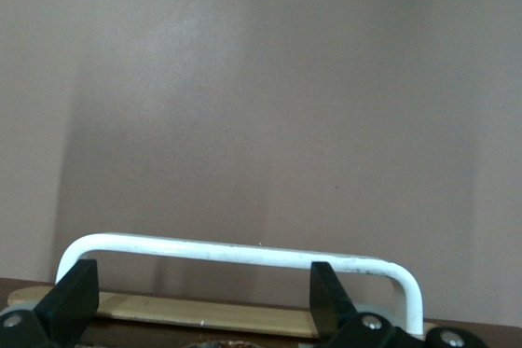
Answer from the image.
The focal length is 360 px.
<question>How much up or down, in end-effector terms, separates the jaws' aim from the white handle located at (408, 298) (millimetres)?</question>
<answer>Down 13 millimetres</answer>
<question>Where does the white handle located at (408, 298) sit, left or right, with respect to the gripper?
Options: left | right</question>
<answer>right</answer>
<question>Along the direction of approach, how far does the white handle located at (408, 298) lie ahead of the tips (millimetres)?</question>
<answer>8 millimetres</answer>
